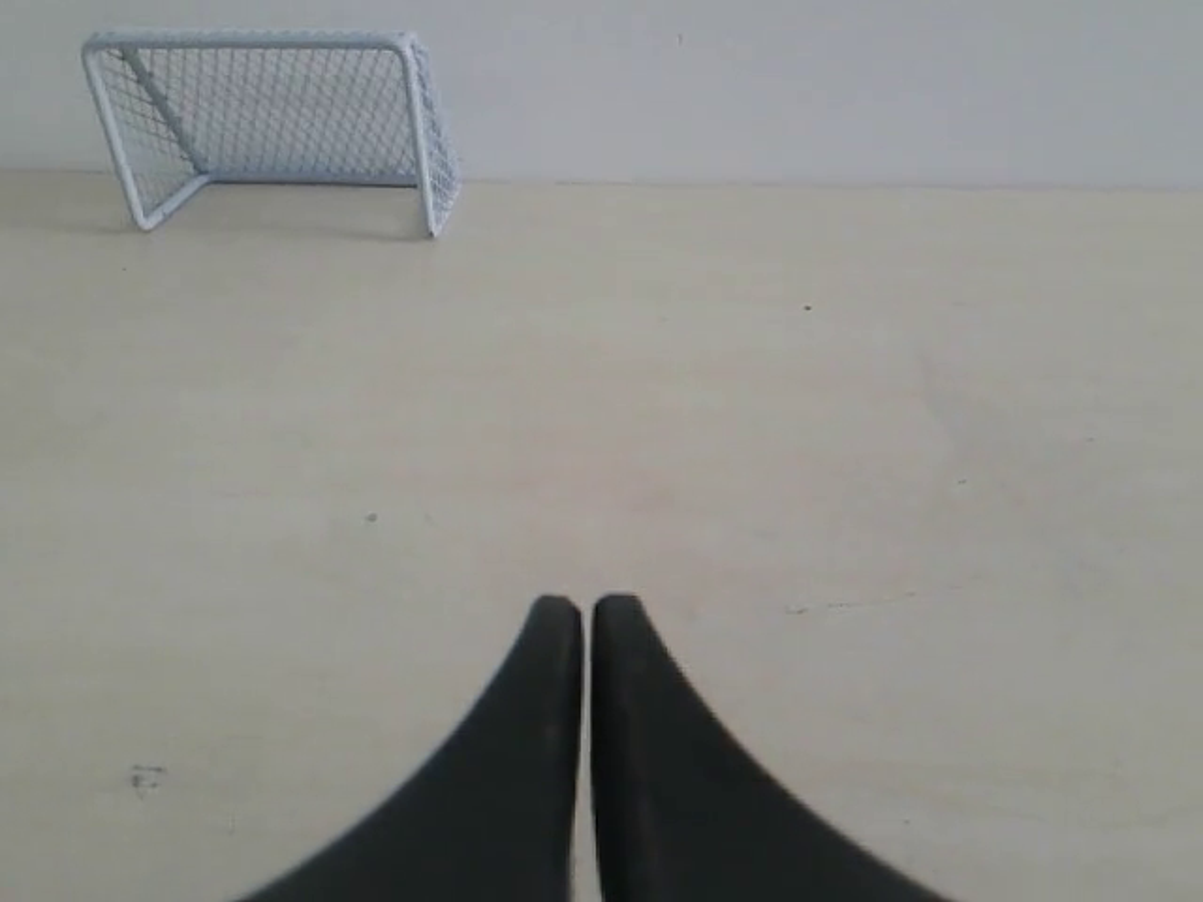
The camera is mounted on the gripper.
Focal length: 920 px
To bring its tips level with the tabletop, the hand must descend 16.7 cm.
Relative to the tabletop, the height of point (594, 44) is 9.6 cm.
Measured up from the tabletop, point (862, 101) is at 6.0 cm.
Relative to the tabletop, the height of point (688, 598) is 0.0 cm.
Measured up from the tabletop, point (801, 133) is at 3.8 cm.
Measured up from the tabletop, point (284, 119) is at 5.0 cm.
